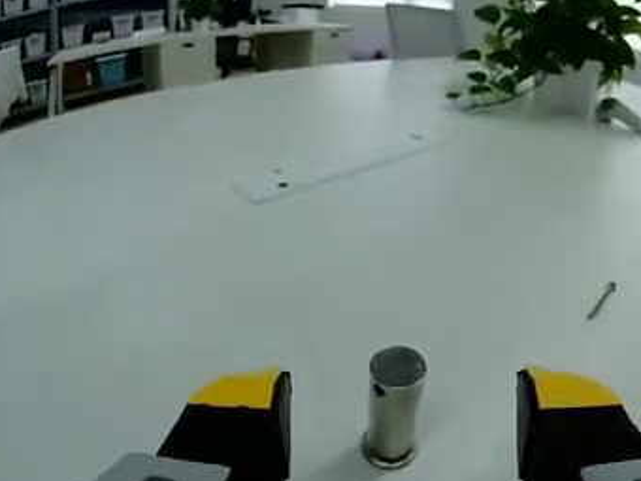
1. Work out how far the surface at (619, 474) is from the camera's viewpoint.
49 mm
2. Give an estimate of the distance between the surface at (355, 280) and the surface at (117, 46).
2927 mm
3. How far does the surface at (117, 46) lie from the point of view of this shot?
2370 mm
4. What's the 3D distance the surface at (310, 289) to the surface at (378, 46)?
3699 mm
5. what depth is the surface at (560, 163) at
456 mm
